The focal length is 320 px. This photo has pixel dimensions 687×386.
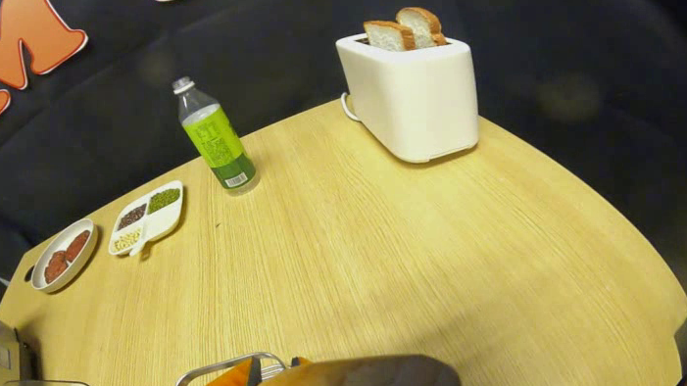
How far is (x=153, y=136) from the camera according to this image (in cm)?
58.5

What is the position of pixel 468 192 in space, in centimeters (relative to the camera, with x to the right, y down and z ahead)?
(14.5, -0.4, 33.9)

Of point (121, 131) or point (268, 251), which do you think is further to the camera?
point (121, 131)

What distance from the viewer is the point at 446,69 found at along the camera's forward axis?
30.1 centimetres

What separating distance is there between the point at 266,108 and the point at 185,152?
0.21 m

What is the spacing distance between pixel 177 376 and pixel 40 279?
0.49 m

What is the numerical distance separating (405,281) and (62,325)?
0.52 metres

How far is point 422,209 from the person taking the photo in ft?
1.10

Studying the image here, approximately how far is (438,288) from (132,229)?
0.47m

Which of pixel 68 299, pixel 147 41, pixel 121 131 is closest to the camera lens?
pixel 68 299

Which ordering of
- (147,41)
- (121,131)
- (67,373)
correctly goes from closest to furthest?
(67,373), (147,41), (121,131)

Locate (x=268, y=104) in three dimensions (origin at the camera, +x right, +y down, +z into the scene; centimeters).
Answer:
(-15.4, -22.1, 64.0)

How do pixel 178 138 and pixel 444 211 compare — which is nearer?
pixel 444 211

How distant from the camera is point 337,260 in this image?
1.016 feet

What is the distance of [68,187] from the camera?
55.6 centimetres

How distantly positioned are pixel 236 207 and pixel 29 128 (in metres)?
0.58

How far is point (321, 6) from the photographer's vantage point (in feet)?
1.79

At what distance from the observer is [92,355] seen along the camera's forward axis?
0.25 m

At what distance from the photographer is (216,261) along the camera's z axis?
35.0 centimetres

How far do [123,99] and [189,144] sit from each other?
0.19 meters

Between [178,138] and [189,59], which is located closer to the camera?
[189,59]

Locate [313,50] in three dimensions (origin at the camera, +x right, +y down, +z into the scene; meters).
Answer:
(-0.047, -0.343, 0.600)

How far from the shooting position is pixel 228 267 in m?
0.34
